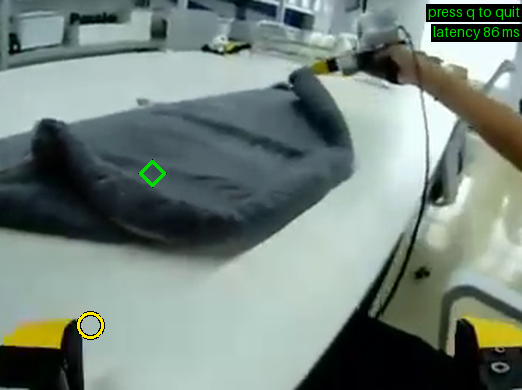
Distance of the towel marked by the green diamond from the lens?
about 28.2 cm
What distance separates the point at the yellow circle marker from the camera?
about 14.3 cm
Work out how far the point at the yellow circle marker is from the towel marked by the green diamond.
about 16.5 cm
